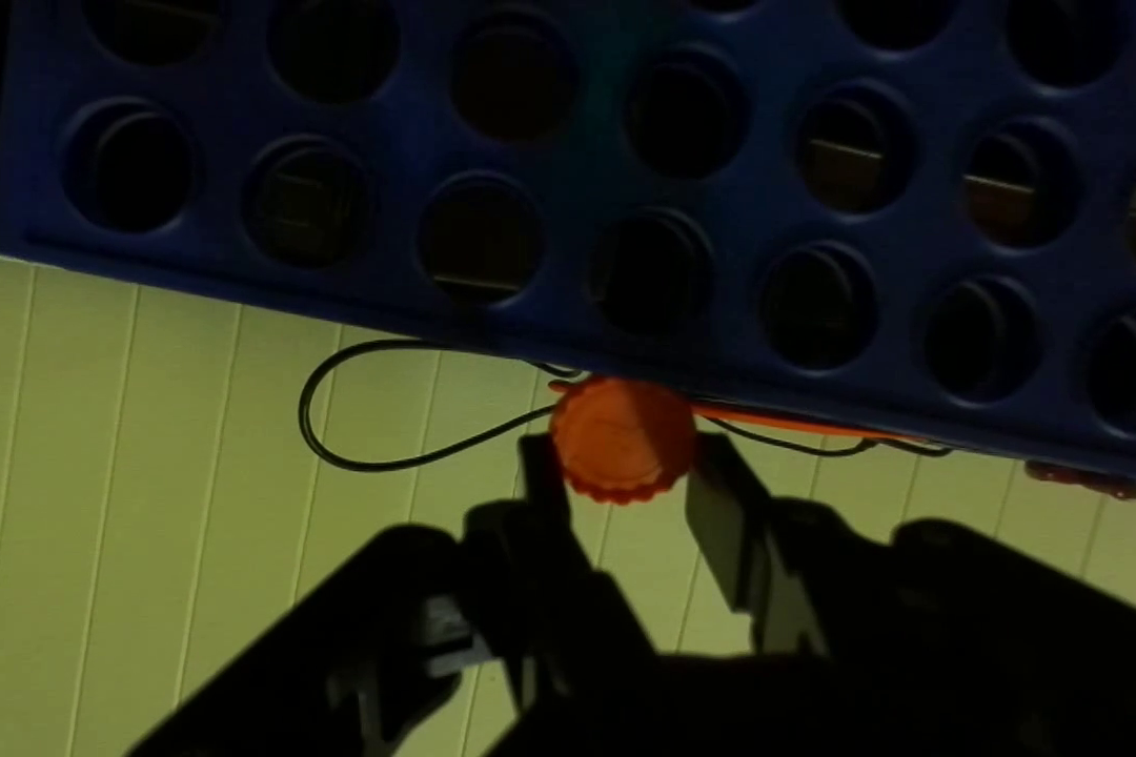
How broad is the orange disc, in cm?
2.9 cm
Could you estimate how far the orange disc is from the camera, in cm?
15.4 cm
